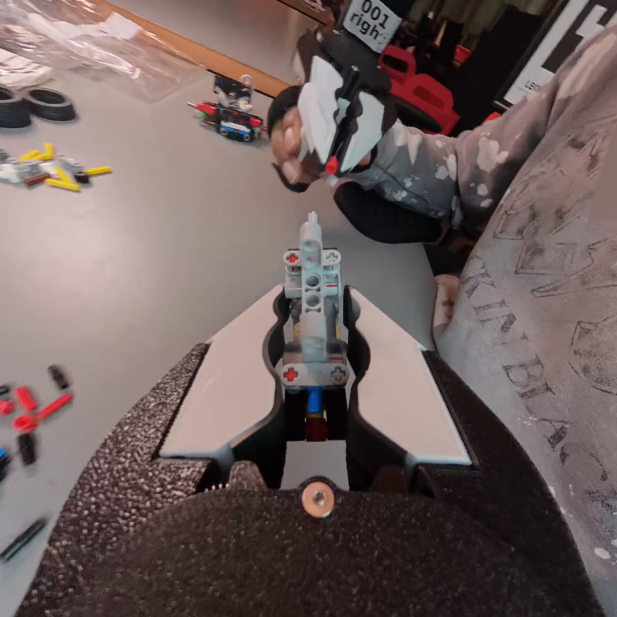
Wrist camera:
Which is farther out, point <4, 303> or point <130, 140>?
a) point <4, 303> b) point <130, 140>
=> b)
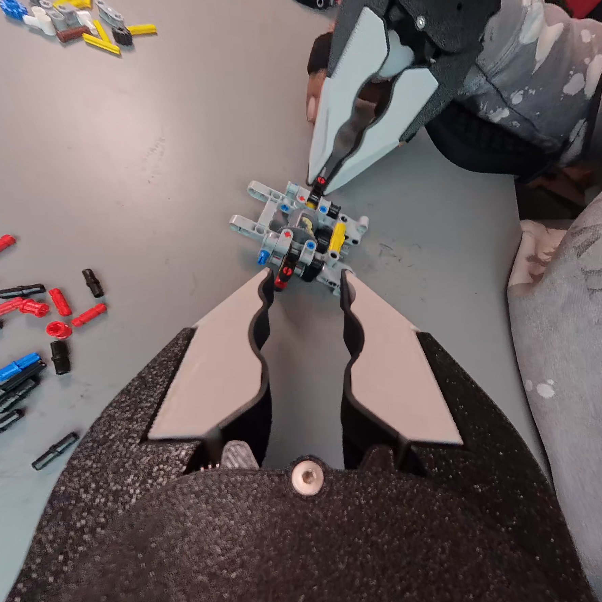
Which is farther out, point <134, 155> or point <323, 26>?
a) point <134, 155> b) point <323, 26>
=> b)
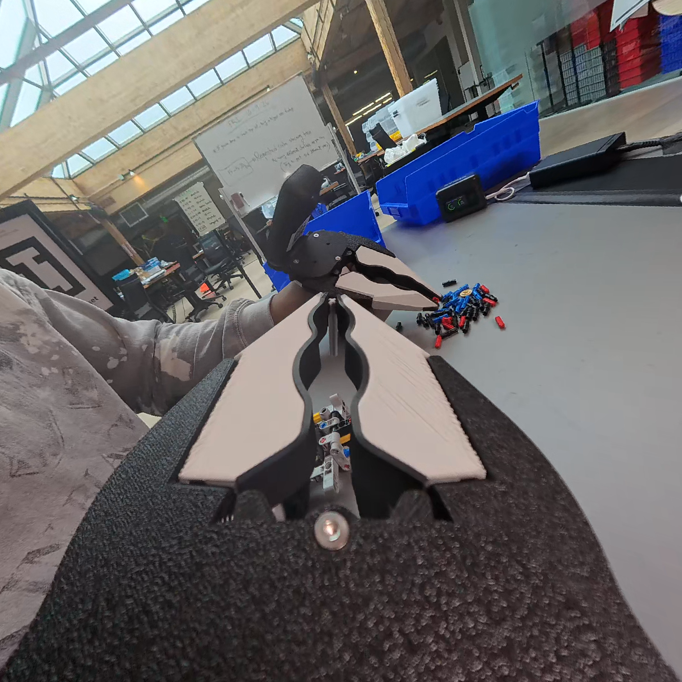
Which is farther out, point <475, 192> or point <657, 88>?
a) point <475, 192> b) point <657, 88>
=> b)
